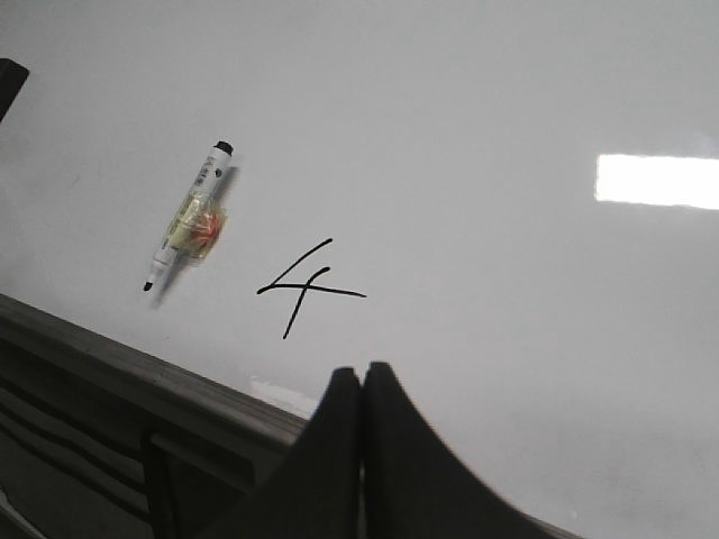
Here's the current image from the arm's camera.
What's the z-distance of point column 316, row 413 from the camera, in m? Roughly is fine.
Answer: ~0.09 m
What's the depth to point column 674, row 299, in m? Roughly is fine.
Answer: ~0.28 m
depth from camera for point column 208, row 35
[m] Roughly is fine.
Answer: ~0.55 m
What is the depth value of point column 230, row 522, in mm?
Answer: ~64 mm
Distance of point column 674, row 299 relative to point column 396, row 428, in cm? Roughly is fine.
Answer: ~24 cm
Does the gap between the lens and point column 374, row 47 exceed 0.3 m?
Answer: Yes
